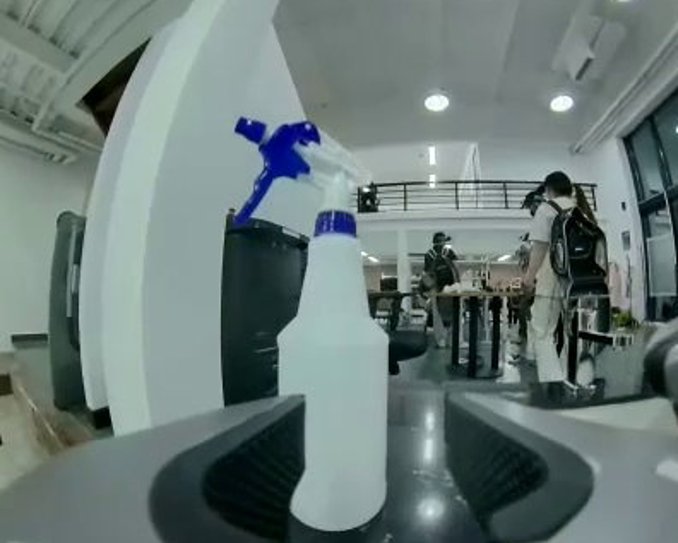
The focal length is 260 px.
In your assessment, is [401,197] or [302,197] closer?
[302,197]

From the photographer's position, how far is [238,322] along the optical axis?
3.233ft

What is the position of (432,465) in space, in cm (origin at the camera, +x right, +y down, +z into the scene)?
(8.6, 19.3, 20.7)

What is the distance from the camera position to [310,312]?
0.164 metres

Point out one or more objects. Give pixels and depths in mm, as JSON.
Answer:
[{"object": "bottle", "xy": [341, 394], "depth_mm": 145}]

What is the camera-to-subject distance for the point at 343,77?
16.882ft

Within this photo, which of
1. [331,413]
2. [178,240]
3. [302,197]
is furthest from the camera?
[302,197]

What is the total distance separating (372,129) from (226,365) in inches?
277.94

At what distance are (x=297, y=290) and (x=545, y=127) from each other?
7646mm

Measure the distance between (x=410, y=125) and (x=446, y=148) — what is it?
1.136 m

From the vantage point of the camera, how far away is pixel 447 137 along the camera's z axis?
6014 millimetres

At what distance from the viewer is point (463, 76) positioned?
15.084ft

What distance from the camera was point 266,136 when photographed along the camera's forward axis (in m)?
0.169

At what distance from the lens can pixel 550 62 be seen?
11.073 feet

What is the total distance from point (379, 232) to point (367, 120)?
121.90 inches

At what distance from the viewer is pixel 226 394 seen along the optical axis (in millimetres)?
924

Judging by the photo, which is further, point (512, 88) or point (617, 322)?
point (512, 88)

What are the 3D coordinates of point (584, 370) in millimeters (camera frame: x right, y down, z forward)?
(411, 173, 304)
